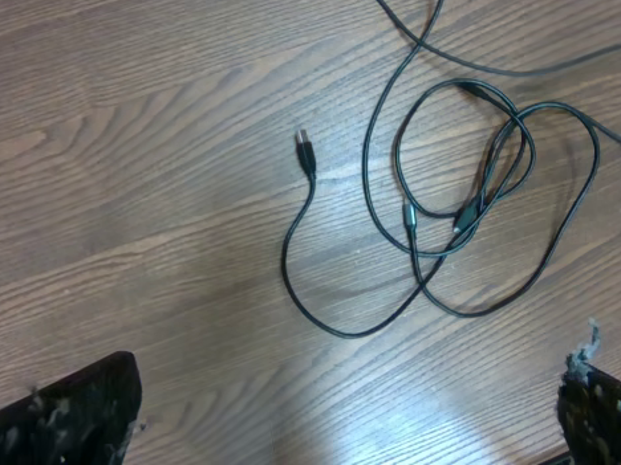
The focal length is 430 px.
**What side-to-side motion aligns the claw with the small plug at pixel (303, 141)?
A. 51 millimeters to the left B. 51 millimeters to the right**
A

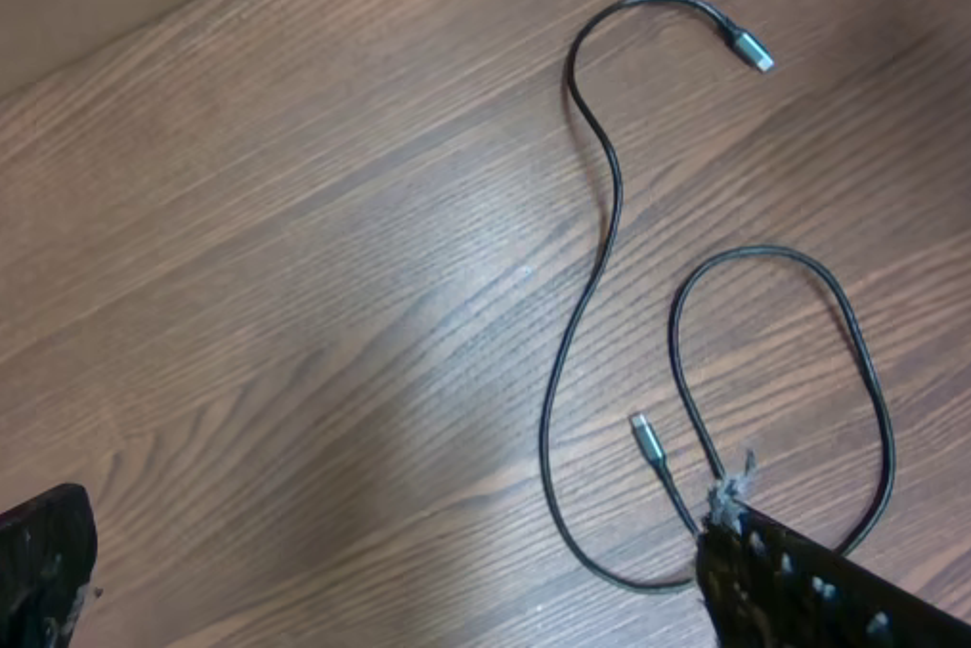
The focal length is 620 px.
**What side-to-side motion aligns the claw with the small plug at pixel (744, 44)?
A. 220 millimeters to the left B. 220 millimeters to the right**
B

